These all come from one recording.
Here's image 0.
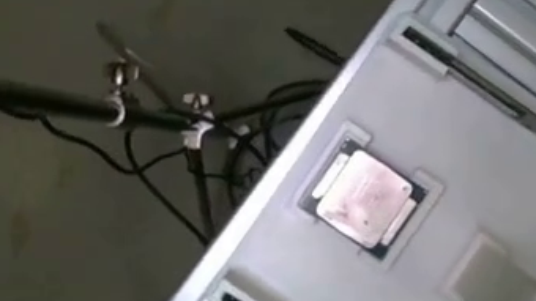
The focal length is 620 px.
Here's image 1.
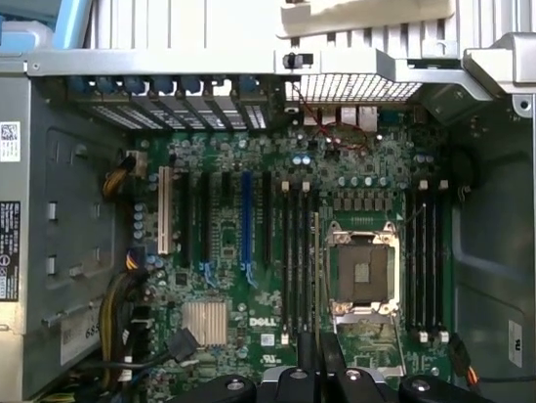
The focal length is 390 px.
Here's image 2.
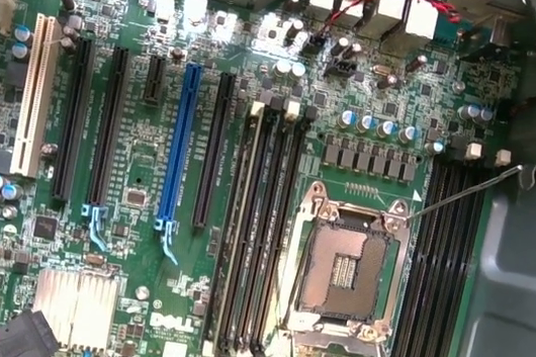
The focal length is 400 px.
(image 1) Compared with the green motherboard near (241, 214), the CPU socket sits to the right in the photo.
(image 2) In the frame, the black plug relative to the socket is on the left.
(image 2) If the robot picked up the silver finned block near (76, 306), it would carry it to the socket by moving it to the right in the frame.
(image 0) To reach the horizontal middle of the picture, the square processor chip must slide left.
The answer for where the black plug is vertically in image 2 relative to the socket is down.
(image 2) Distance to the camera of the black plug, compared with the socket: closer.
